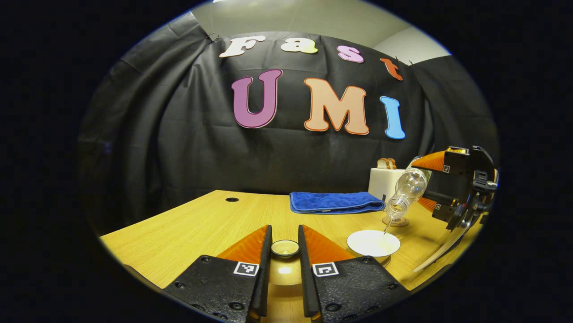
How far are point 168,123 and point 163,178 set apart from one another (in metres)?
0.297

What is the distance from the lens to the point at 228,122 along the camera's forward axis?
0.626 m

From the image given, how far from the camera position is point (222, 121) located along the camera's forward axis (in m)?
0.619

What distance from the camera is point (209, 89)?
0.582 metres

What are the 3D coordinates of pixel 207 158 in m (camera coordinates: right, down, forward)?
(-0.368, -0.031, 0.611)

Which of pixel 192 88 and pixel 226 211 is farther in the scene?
pixel 192 88

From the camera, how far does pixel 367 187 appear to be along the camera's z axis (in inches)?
24.70

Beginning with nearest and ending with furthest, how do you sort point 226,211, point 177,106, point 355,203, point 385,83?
point 226,211 < point 355,203 < point 177,106 < point 385,83

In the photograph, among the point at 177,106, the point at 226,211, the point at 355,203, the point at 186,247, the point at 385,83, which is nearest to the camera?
the point at 186,247

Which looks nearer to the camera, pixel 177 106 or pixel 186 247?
pixel 186 247

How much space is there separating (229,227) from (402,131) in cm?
93.5

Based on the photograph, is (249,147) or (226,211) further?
(249,147)

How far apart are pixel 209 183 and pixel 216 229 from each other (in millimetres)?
430

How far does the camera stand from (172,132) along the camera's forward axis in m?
0.502

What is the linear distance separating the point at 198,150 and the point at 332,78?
2.611 feet

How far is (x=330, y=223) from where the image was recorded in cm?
33.8

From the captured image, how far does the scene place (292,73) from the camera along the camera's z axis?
0.610 meters

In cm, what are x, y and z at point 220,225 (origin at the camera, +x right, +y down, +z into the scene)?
(-15.0, 16.4, 28.4)

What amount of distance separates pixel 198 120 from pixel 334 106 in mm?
655

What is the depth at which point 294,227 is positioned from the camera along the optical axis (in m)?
0.318

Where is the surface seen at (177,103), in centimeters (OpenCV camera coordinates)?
(-52.1, -33.4, 49.4)

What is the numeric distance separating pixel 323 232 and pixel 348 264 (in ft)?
0.851

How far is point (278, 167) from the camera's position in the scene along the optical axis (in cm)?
64.1
